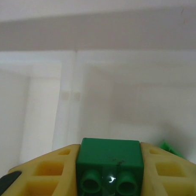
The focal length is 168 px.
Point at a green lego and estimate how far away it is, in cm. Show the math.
Pixel: (109, 161)
Opposite edges: (76, 167), (143, 167)
Span in pixels = 143 - 76 = 67 px
Physical span ≈ 2.8 cm
Depth = focal length * physical span / span in pixels = 168 * 2.8 / 67 = 7.0 cm
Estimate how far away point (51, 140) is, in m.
0.209
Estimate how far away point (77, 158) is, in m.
0.074
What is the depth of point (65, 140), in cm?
12.0
